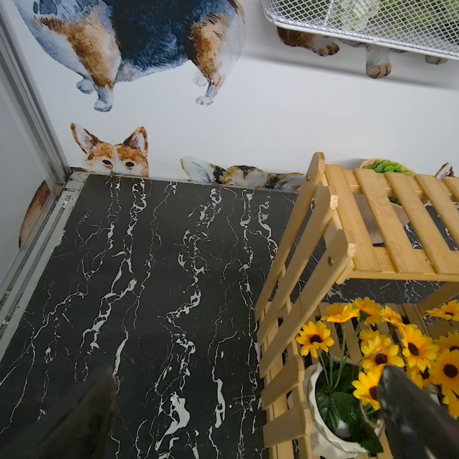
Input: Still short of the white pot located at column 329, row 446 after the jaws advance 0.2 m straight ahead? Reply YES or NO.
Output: NO
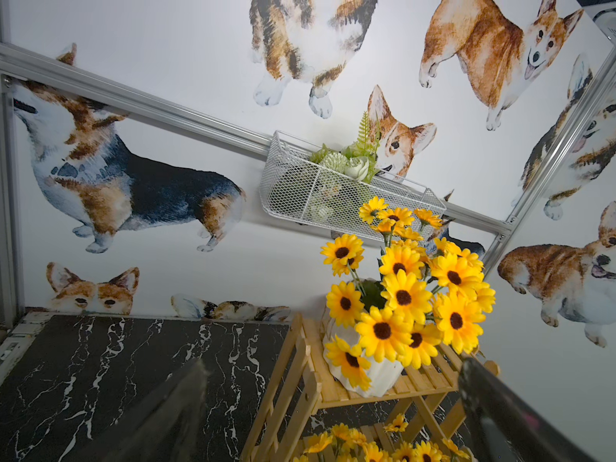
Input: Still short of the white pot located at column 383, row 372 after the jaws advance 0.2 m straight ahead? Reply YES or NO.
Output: NO
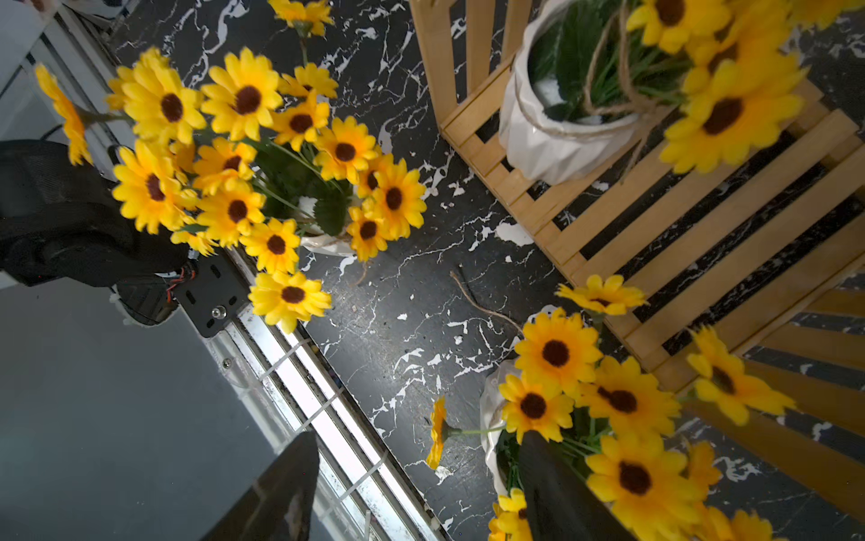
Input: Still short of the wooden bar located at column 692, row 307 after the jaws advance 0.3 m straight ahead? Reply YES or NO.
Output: NO
